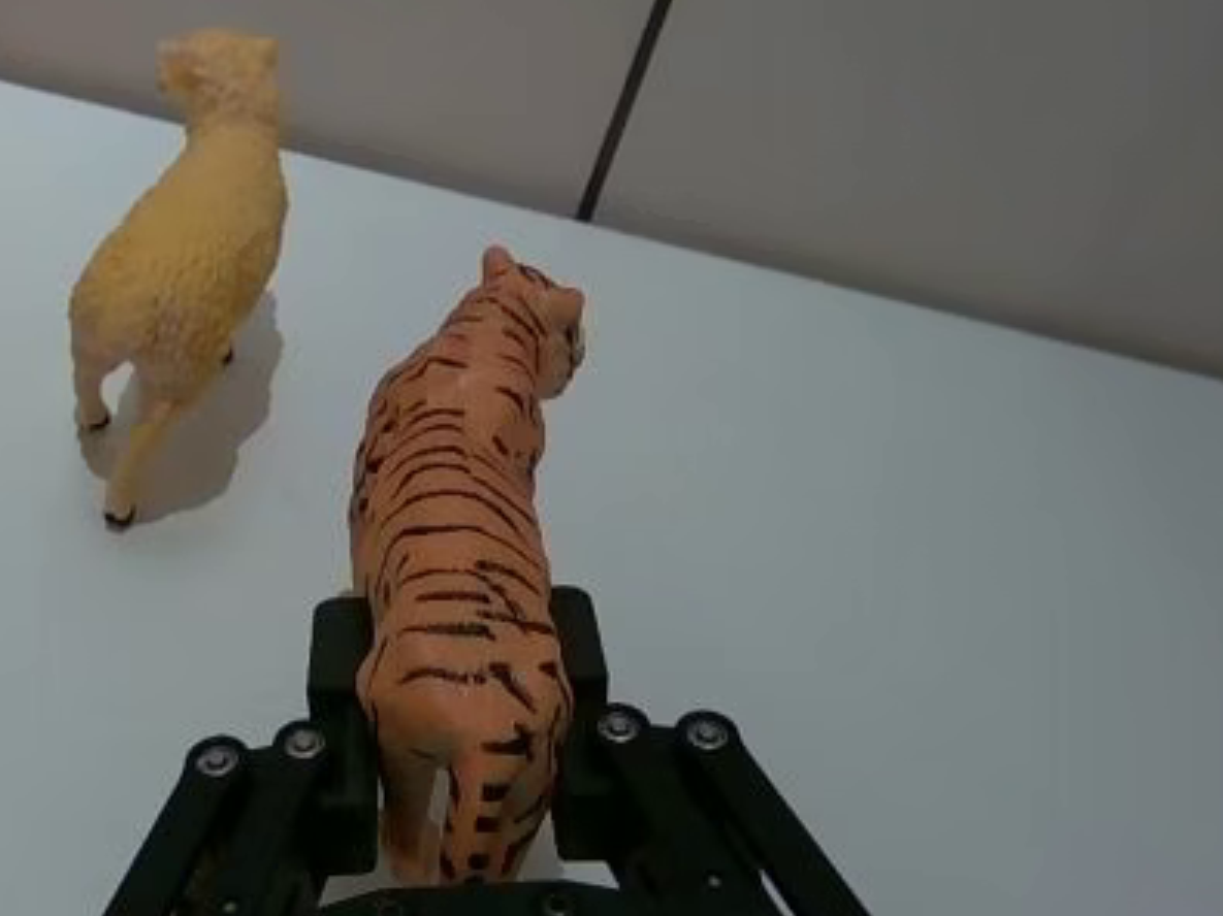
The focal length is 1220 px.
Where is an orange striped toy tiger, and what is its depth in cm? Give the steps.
Location: (459, 518)
Endpoints: (352, 562), (550, 569)
Apparent size = sqrt((550 - 352)^2 + (569 - 562)^2) = 198 px
Actual size ≈ 2.6 cm
Distance from the camera = focal length * actual size / apparent size = 1220 * 2.6 / 198 = 16.0 cm
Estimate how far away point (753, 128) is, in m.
0.369
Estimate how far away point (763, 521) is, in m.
0.295
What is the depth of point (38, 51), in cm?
35.4
